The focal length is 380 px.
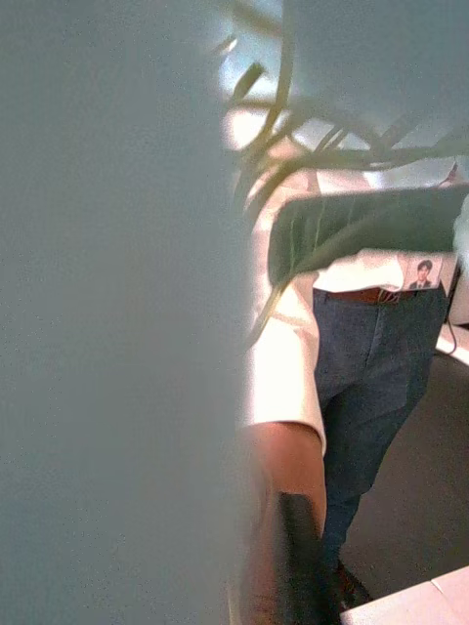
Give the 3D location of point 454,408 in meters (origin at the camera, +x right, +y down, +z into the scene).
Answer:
(1.029, 0.446, 1.759)

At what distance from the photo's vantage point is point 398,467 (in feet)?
4.80

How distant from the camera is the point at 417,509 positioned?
1.30 metres

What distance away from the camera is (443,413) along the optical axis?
1.73 metres

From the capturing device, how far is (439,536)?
1220 millimetres

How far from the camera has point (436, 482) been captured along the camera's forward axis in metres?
1.40

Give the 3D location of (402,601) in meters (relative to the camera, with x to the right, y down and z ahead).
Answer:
(0.184, 0.314, 0.411)

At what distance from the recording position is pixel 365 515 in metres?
1.29

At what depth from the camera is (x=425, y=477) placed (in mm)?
1420

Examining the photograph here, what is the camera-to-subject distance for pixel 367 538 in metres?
1.22

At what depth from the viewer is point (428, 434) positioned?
1617 millimetres

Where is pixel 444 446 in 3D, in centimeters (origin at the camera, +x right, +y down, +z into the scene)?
(86.3, 54.9, 154.9)
